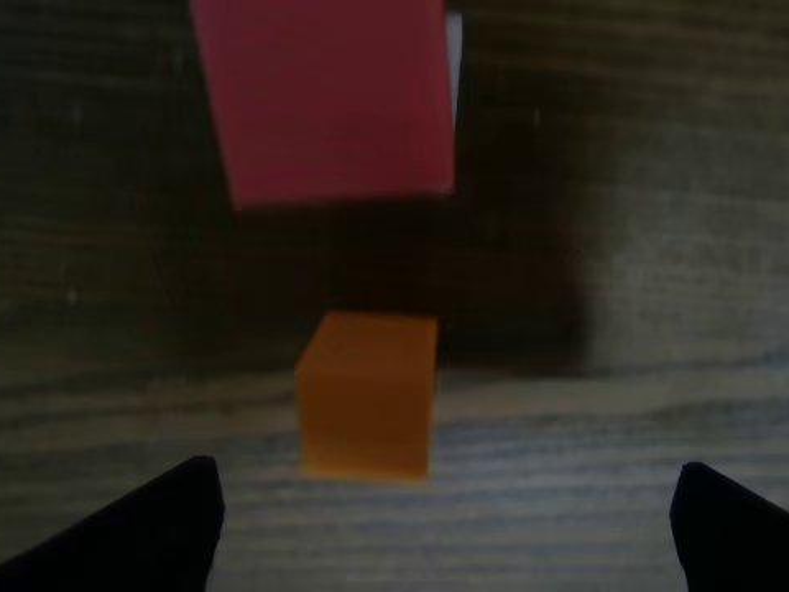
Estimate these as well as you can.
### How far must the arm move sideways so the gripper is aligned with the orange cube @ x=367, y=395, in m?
0.015 m to the left.

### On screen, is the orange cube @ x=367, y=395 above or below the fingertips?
Above.

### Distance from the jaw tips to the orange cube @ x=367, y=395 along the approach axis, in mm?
Approximately 10 mm.

